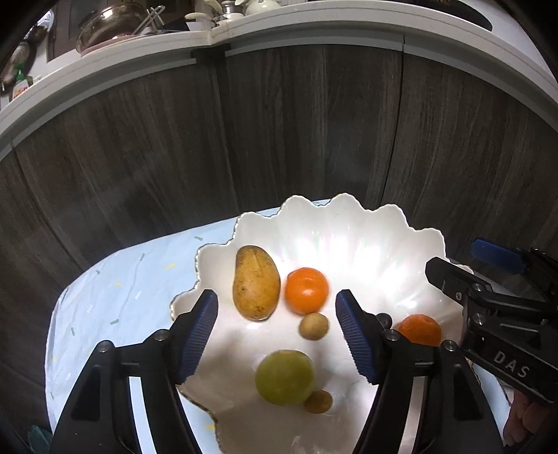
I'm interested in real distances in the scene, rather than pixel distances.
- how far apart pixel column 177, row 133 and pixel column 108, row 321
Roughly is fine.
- 0.37 m.
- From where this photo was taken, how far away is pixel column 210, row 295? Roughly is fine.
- 0.11 m.
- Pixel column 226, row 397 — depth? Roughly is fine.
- 0.13 m.
